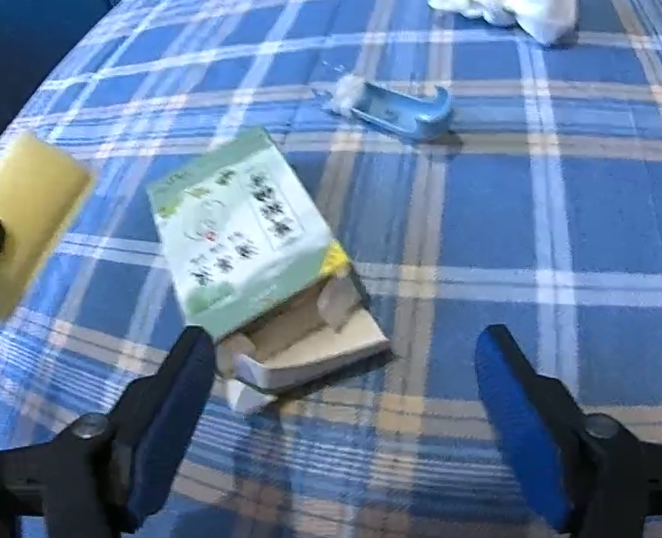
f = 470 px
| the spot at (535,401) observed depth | 83mm |
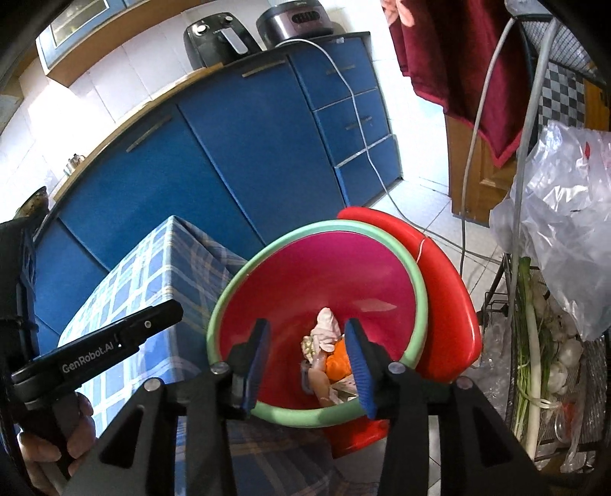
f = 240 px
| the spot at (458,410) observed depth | 53mm |
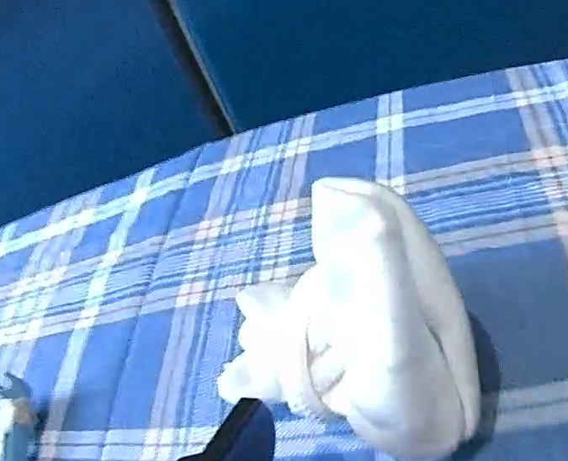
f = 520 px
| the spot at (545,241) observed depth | 156mm |
